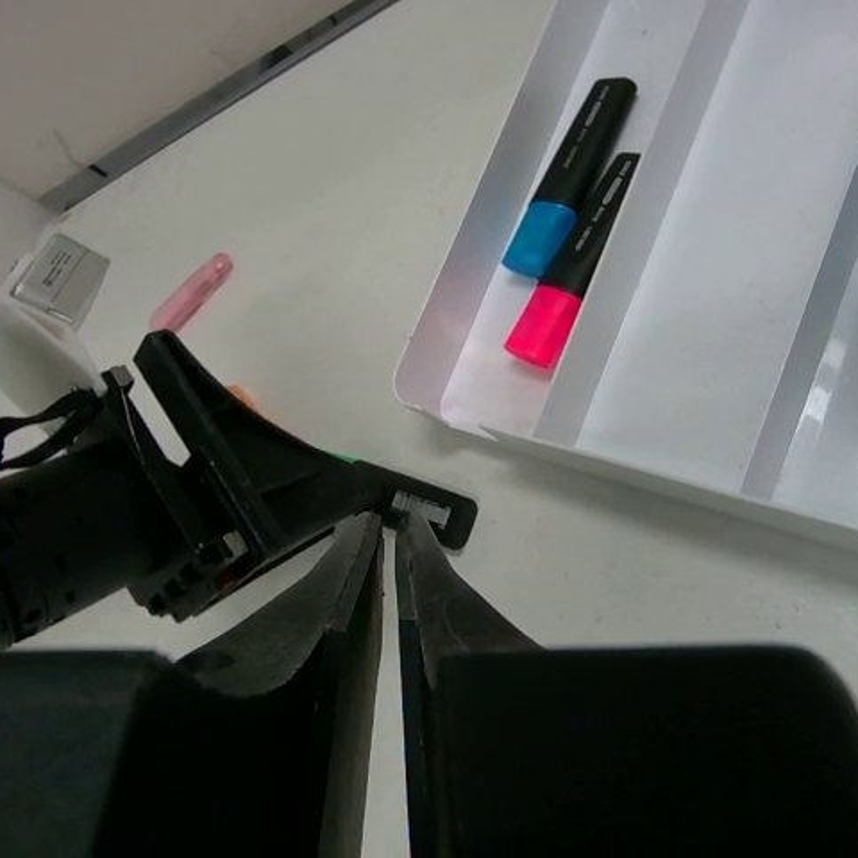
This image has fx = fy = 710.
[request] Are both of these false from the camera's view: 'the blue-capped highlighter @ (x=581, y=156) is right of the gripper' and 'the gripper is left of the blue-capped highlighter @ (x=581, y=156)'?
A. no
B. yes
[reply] A
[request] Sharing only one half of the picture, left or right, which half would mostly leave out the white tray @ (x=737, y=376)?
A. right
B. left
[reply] B
